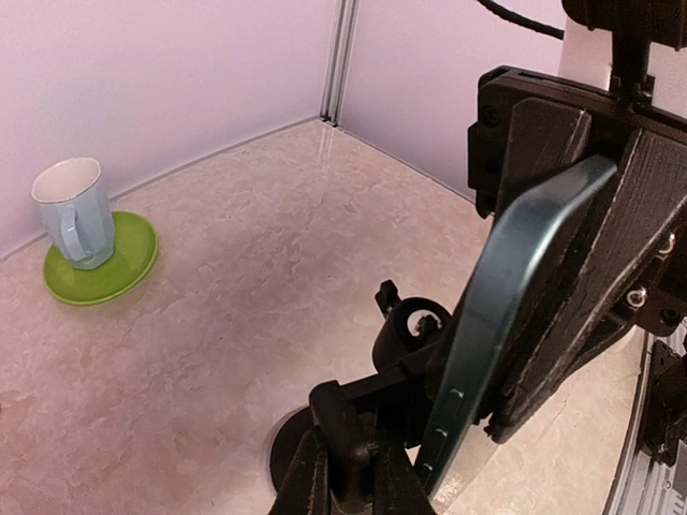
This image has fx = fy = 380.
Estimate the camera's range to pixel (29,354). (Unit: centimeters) 28.7 cm from the camera.
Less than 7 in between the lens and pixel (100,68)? Nope.
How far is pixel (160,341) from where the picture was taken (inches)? Roughly 13.2 in.
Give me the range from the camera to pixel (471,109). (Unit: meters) Depth: 0.590 m.
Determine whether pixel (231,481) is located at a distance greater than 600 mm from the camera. Nope.
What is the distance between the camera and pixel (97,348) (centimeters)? Its depth is about 31.5 cm.
